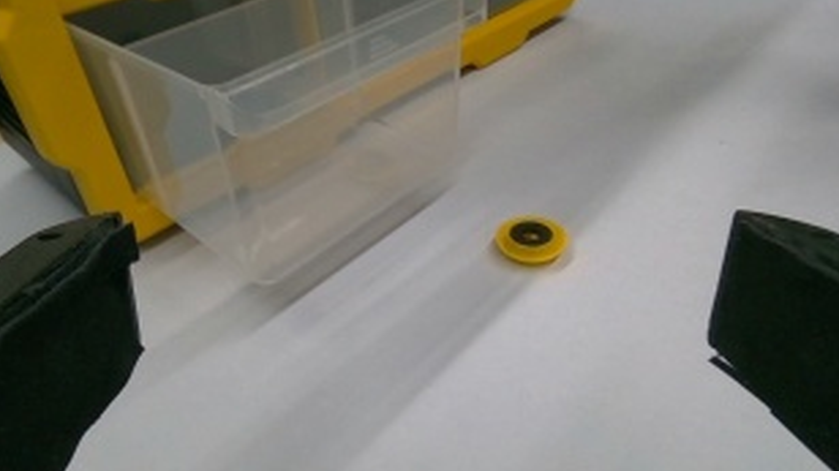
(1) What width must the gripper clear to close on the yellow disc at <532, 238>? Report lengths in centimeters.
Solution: Around 2.9 centimeters, I'd say.
